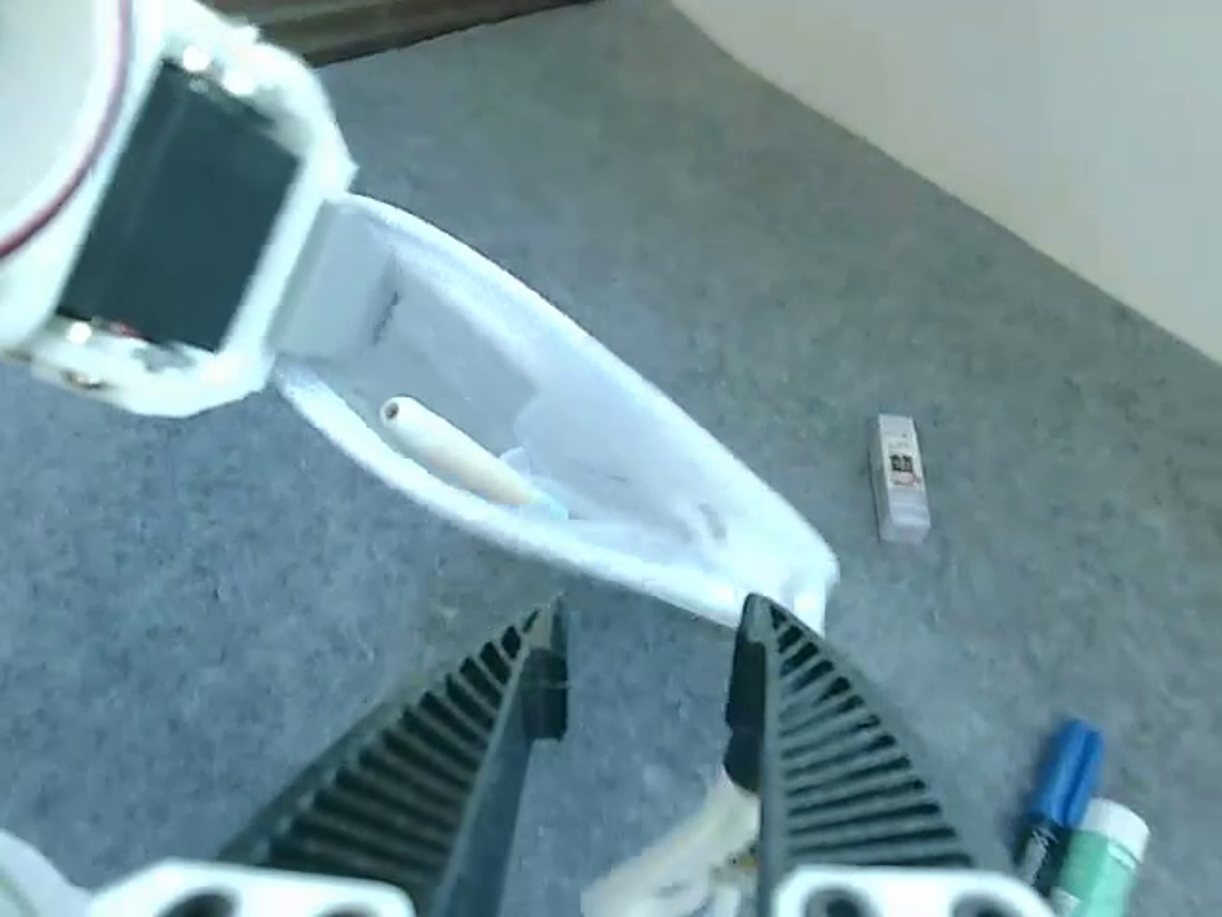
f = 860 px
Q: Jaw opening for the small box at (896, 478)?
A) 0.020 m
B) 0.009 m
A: A) 0.020 m
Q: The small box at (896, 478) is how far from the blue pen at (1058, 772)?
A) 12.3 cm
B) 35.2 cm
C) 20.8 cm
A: A) 12.3 cm
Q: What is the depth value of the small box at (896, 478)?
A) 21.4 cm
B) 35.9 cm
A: B) 35.9 cm
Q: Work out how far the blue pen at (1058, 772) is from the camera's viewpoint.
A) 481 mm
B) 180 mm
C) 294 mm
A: C) 294 mm
